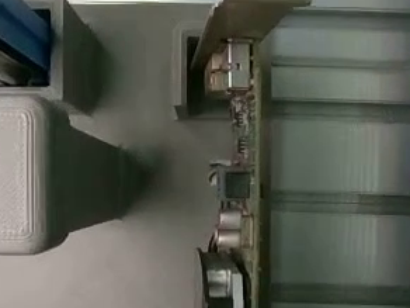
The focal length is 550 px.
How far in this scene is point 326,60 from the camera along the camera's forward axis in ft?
0.799

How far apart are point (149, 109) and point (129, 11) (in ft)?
0.141

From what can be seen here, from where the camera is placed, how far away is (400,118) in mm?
240

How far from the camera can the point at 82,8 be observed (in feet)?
0.803

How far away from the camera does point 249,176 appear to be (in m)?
0.166

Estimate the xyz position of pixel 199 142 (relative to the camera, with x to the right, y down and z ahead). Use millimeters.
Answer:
(-2, -5, 239)

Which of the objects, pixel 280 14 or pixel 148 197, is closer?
pixel 280 14

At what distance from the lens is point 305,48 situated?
0.244m

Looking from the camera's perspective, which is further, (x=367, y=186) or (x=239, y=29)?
(x=367, y=186)

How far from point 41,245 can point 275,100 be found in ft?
0.532

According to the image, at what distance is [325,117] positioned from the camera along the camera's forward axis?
9.54 inches

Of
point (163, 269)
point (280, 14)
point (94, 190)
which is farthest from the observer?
point (163, 269)

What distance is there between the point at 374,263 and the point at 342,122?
6.3 cm

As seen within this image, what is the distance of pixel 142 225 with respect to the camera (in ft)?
0.779

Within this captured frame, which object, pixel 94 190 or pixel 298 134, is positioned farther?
pixel 298 134

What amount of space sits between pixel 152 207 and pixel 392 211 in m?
0.104

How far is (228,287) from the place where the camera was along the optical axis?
160mm

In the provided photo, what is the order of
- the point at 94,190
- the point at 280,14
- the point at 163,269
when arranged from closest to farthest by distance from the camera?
the point at 280,14, the point at 94,190, the point at 163,269

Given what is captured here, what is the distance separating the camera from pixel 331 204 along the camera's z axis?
24.0 cm

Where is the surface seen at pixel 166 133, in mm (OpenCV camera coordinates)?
(-17, -9, 240)

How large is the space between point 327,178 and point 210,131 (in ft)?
0.181

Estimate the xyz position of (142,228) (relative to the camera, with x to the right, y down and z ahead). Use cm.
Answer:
(-2.7, 3.2, 23.7)
